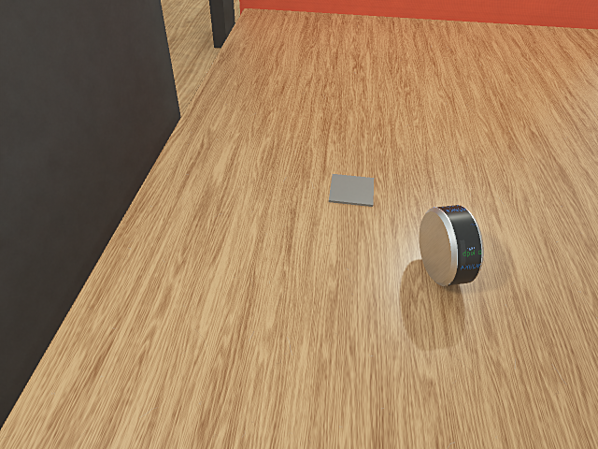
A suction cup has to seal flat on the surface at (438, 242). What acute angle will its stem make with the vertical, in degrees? 90
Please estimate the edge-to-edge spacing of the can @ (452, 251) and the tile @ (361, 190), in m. 0.089
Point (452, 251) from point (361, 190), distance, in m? 0.196
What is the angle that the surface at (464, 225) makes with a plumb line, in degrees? 73
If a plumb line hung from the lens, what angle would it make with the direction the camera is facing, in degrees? 47
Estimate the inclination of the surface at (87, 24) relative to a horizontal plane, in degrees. 90
